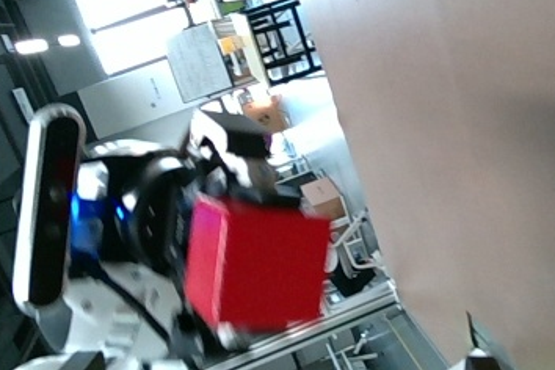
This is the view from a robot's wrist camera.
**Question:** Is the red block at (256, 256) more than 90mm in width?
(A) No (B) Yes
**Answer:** (A)

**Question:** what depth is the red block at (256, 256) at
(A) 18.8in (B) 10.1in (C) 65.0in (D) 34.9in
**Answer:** (B)

